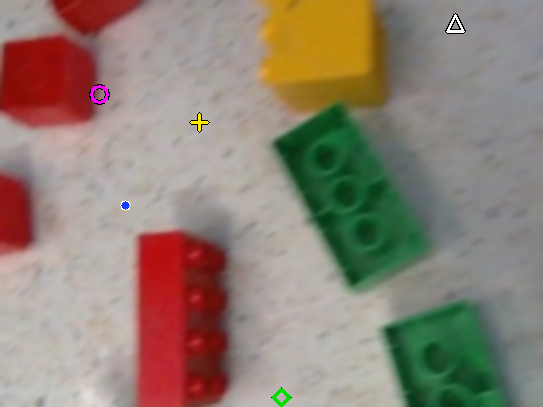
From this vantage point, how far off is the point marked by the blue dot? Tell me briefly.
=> Maybe 28.3 cm.
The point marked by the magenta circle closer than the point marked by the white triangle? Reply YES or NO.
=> NO.
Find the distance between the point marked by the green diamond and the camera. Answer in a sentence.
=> It's 24.2 cm away.
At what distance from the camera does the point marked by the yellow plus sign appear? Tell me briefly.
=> Looks like 28.1 cm.
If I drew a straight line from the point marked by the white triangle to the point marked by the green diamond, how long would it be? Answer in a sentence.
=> They're about 16.1 cm apart.
